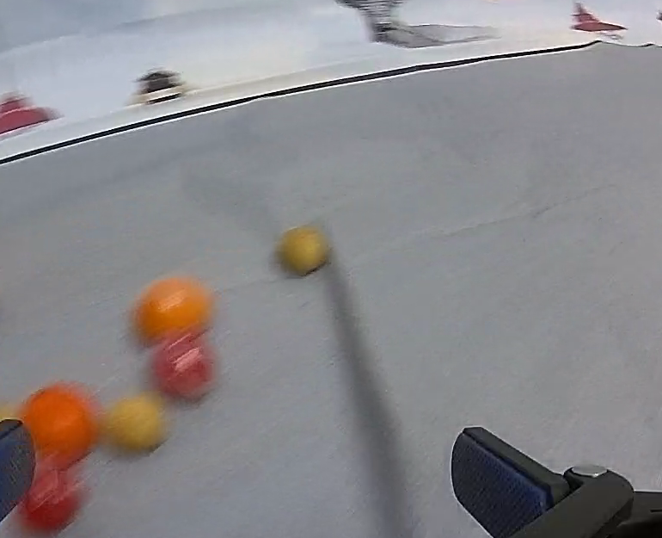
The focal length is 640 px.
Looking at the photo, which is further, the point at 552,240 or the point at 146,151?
the point at 146,151

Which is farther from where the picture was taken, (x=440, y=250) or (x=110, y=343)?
(x=440, y=250)

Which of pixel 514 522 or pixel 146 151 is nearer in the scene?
pixel 514 522

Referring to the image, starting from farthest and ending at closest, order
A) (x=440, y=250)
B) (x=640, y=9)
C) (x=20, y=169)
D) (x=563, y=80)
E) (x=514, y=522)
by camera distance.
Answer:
(x=640, y=9)
(x=563, y=80)
(x=20, y=169)
(x=440, y=250)
(x=514, y=522)

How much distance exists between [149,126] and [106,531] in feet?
1.10

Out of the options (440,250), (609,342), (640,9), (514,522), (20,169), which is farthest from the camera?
(640,9)

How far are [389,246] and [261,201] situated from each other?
0.09m

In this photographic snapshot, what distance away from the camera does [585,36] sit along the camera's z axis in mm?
613

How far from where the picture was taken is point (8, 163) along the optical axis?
0.46m

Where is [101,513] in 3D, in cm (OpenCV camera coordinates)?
(-9.6, 10.5, 24.7)

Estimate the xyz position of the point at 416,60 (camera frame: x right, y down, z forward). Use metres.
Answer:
(0.080, -0.185, 0.553)

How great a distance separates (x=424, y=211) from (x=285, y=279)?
102mm

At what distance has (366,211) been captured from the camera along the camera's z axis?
15.65 inches

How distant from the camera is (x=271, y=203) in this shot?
1.338 feet

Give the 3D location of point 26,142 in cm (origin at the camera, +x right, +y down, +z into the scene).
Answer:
(-24.9, -10.6, 48.1)

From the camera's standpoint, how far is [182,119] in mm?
492

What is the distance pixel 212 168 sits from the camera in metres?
0.44

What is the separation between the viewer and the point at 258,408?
291mm

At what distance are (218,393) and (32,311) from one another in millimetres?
130

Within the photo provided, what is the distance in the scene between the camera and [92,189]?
42.7 cm

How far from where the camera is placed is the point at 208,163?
444 mm

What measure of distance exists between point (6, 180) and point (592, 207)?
0.42 meters

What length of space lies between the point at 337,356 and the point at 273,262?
7.9 centimetres
